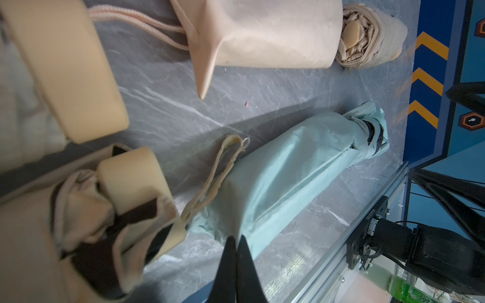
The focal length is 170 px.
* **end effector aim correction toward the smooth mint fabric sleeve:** Right 0.035 m and up 0.007 m.
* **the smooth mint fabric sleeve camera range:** 0.130 m.
